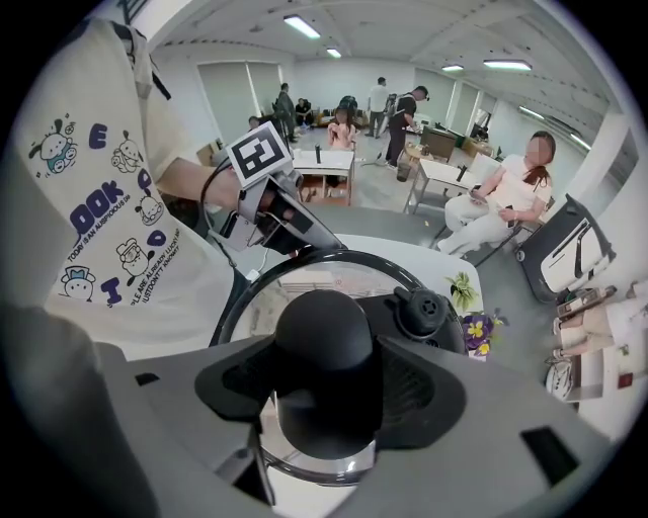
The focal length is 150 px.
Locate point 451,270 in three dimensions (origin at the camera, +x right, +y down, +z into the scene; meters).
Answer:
(0.368, 0.028, 0.392)

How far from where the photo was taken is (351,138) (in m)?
1.948

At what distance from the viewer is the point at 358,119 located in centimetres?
372.5

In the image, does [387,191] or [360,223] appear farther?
[387,191]

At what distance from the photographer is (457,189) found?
4.022 ft

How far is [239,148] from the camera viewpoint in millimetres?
151

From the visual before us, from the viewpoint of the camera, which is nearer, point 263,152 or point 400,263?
point 263,152

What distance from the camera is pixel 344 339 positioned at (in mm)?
75

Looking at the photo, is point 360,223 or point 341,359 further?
point 360,223

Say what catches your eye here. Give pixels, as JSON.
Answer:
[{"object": "lid", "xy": [296, 291]}]

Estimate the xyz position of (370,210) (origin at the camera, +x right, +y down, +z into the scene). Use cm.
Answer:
(47.6, -59.1, 171.2)

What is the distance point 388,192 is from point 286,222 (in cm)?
241.6

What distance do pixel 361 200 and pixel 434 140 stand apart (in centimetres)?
296.2

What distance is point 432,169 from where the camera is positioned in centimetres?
128.5

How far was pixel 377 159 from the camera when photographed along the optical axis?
2.792 metres

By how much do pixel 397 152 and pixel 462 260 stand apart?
2.960m

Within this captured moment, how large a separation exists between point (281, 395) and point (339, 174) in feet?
5.270

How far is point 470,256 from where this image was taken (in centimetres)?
123.5
